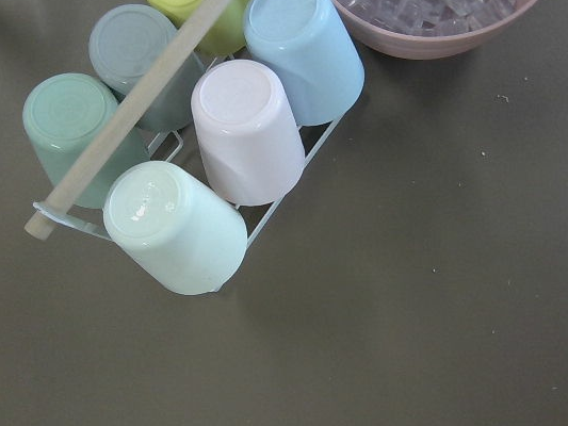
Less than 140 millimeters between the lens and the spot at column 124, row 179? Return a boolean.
False
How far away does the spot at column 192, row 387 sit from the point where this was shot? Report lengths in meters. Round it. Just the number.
0.43
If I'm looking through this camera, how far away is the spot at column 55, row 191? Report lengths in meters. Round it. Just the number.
0.30
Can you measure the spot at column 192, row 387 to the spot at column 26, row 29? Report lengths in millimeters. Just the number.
408
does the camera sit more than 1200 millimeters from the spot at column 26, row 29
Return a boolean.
False
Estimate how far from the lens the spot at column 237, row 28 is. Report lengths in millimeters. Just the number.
363
